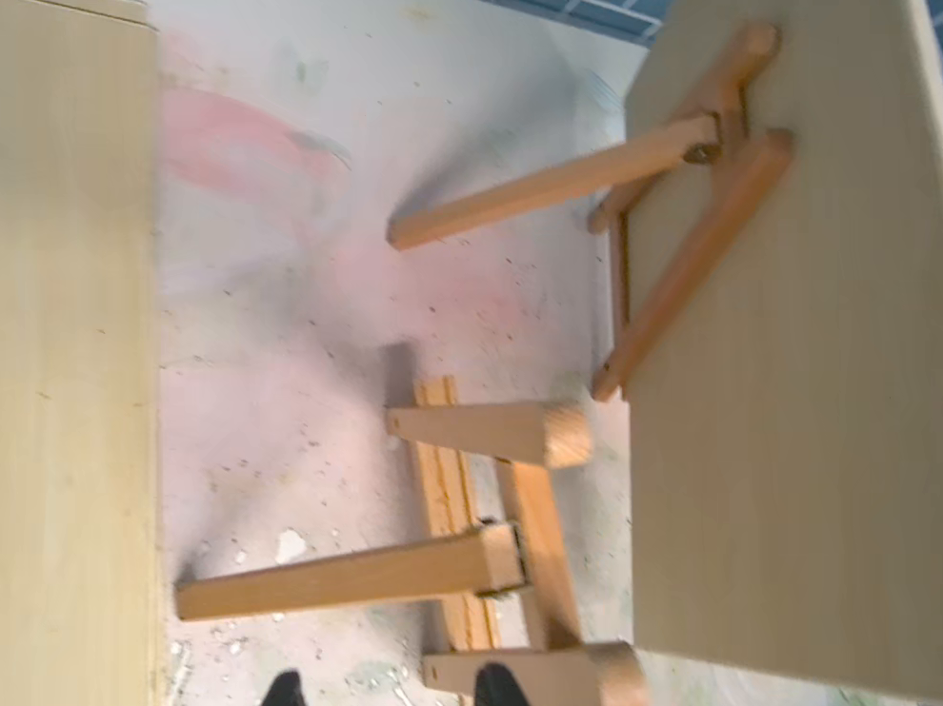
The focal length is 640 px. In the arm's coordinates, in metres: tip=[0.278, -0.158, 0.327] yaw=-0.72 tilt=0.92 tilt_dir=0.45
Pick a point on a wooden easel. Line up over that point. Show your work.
Wooden easel: pixel (479, 559)
Going straight down, the gripper lands at: (134, 596)
Error right in the image ~ 0.089 m
Error up in the image ~ 0.015 m
Image right, in the arm's axes = (cos(yaw), sin(yaw)) = (cos(-0.72), sin(-0.72)) = (0.752, -0.659)
Image up, in the arm's axes = (-sin(yaw), cos(yaw)) = (0.659, 0.752)
Move = error right * image right + error up * image up = 0.089 * (0.752, -0.659) + 0.015 * (0.659, 0.752) = (0.077, -0.047) m
New position = tip + move = (0.278, -0.158) + (0.077, -0.047) = (0.355, -0.205) m
Length of the move = sqrt(0.077**2 + (-0.047)**2) = 0.090 m
Lined up to begin with (within 0.02 m)? 0.090 >= 0.02, so no
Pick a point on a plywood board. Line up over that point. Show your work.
Plywood board: pixel (841, 527)
Going straight down, the gripper lands at: (134, 596)
Error right in the image ~ 0.239 m
Error up in the image ~ 0.026 m
Image right, in the arm's axes = (cos(yaw), sin(yaw)) = (cos(-0.72), sin(-0.72)) = (0.752, -0.659)
Image up, in the arm's axes = (-sin(yaw), cos(yaw)) = (0.659, 0.752)
Move = error right * image right + error up * image up = 0.239 * (0.752, -0.659) + 0.026 * (0.659, 0.752) = (0.197, -0.138) m
New position = tip + move = (0.278, -0.158) + (0.197, -0.138) = (0.475, -0.296) m
Length of the move = sqrt(0.197**2 + (-0.138)**2) = 0.241 m
Lined up to begin with (within 0.02 m)? 0.241 >= 0.02, so no
